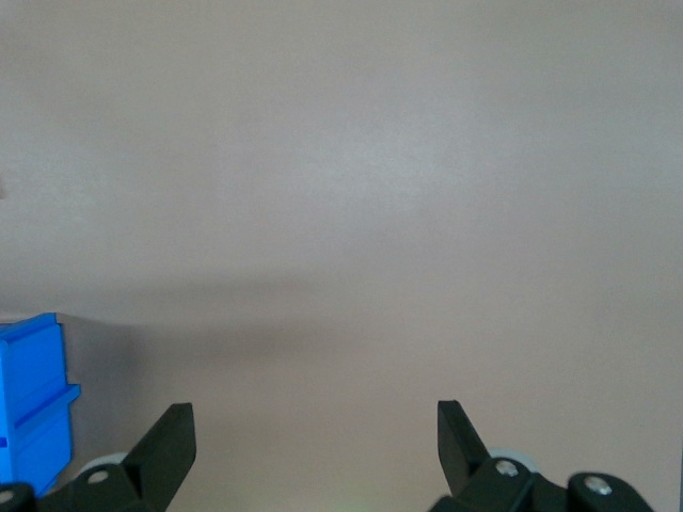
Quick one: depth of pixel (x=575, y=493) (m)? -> 0.094 meters
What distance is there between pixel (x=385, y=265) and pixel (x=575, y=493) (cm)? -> 55.9 centimeters
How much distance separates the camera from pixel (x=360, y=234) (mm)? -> 644 millimeters
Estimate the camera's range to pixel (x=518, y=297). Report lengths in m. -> 0.668 meters
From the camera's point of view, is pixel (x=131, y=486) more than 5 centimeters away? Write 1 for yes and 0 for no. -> 1
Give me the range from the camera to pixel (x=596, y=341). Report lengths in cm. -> 68.3 centimeters
